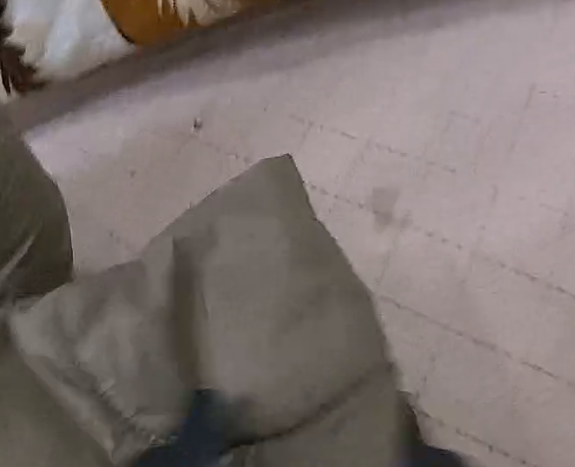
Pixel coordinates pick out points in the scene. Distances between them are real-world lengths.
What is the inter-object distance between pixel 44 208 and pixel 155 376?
0.091m

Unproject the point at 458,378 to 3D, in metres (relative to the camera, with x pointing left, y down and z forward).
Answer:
(-0.065, 0.055, 0.192)

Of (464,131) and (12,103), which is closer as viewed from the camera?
(464,131)

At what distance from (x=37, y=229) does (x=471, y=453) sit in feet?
0.602

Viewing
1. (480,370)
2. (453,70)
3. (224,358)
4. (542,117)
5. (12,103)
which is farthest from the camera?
(12,103)

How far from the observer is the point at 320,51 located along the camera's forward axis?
30.8 cm

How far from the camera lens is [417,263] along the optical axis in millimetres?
222

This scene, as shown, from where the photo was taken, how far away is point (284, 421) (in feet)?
0.445

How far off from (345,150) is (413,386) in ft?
0.401

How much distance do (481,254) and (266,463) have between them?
13.2 centimetres

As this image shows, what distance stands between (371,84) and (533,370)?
17.3 centimetres

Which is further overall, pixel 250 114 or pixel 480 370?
pixel 250 114

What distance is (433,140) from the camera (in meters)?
0.253

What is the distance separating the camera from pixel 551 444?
0.553ft

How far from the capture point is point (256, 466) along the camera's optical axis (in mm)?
132

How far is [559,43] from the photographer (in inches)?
10.58

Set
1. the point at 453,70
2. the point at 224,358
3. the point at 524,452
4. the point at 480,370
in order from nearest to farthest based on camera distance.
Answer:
the point at 224,358 → the point at 524,452 → the point at 480,370 → the point at 453,70

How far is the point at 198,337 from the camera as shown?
0.147 metres

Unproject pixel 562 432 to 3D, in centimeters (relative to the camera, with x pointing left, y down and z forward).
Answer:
(-10.2, 7.2, 16.9)

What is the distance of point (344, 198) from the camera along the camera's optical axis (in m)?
0.248

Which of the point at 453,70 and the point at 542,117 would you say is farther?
the point at 453,70

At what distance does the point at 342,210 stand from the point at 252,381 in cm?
12.3

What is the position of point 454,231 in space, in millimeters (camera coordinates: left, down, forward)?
(-72, -1, 225)
